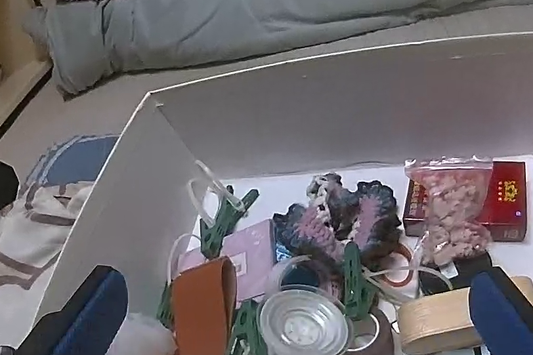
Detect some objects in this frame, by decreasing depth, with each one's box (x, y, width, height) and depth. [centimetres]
green plastic clip: [200, 186, 59, 74]; 33.7 cm
purple hair clip: [274, 173, 126, 97]; 27.4 cm
pink bagged item: [405, 157, 88, 108]; 25.1 cm
red box: [403, 161, 124, 81]; 24.5 cm
green plastic clip: [342, 241, 33, 80]; 22.8 cm

